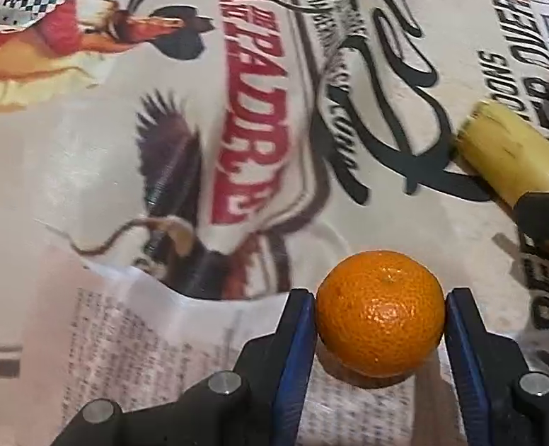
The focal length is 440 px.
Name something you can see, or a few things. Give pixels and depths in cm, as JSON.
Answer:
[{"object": "small mandarin", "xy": [380, 313], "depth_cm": 10.5}]

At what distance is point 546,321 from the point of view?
0.482 ft

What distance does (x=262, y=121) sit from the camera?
0.213m

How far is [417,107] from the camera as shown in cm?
22.0

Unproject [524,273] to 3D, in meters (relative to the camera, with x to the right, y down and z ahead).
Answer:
(0.104, 0.023, 0.162)

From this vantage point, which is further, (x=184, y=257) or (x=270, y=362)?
(x=184, y=257)

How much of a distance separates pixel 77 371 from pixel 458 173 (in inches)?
7.38

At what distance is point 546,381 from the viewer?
0.068 m

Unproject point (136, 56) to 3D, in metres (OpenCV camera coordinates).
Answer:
(-0.072, -0.079, 0.198)

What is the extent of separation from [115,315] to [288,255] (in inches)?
2.78

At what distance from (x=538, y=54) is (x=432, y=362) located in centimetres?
26.4

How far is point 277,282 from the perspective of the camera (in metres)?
0.157

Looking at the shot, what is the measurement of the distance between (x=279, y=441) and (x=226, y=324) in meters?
0.083

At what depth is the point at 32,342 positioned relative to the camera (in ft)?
0.490

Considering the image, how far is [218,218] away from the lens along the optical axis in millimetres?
188

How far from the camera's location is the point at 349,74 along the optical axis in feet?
0.675

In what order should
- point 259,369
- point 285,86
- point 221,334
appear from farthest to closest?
point 285,86, point 221,334, point 259,369
